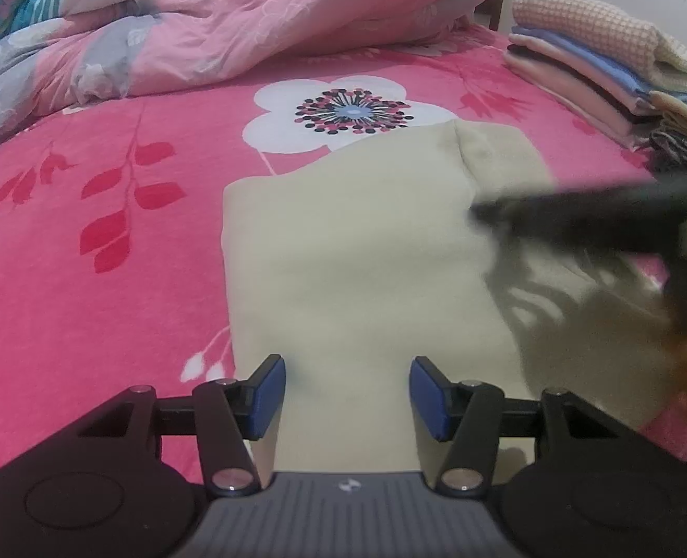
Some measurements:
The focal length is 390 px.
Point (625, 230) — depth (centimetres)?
10 centimetres
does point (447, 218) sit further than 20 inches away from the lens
no
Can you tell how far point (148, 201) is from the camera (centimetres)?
30 centimetres
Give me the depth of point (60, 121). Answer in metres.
0.44 metres
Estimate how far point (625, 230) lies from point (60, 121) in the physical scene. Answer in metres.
0.67 metres
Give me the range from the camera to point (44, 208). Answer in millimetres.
302 millimetres
